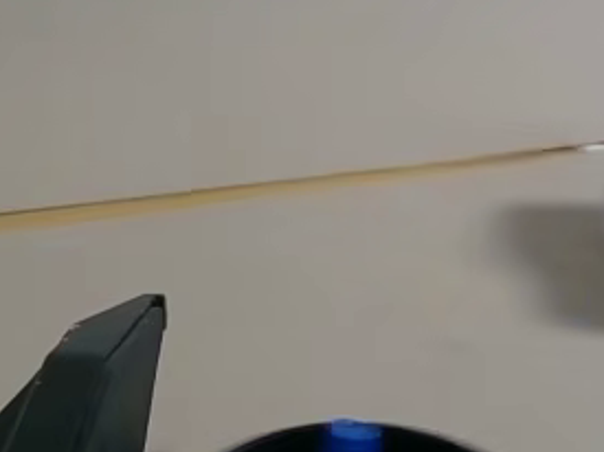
farther target (point (29, 356), point (306, 51)): Point (306, 51).
farther from lens, point (403, 75) or point (42, 196): Point (403, 75).
point (569, 317) z-depth: 38.9 cm.
estimated 3D distance, point (403, 75) to point (58, 330): 32.9 cm.
point (58, 330) camera depth: 37.8 cm.
camera-to-point (115, 325) distance: 11.6 cm.
measured distance point (306, 51) to point (42, 196): 24.7 cm.
